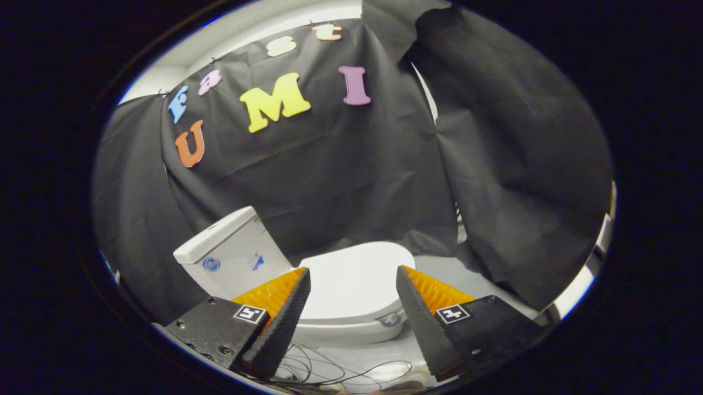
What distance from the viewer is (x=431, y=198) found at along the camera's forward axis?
3.504 feet

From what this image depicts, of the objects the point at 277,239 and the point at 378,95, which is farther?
the point at 277,239

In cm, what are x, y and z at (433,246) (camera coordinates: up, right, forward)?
(-35.5, 52.1, 108.0)

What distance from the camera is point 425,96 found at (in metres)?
0.77

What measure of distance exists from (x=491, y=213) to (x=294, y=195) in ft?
3.60

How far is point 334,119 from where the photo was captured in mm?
931

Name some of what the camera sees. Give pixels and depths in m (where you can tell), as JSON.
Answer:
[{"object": "draped black cloth wall", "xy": [341, 165], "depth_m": 1.057}, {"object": "toilet lid", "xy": [356, 279]}, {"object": "bowl", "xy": [351, 331]}, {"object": "pale floor", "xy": [445, 269], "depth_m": 0.837}]

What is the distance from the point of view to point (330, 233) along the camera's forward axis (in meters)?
1.24

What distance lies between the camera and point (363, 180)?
3.687ft

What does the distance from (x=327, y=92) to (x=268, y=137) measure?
1.528ft

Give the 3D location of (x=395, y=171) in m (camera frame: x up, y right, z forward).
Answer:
(0.208, 0.251, 1.102)

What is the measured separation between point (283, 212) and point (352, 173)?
54.0 cm

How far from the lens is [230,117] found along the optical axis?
0.77 meters

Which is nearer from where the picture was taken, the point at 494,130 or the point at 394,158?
the point at 494,130

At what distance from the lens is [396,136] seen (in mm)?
986

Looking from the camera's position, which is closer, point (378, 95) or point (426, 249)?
point (378, 95)

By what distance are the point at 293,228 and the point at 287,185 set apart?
1.174ft

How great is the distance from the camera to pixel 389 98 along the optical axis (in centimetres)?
87.4
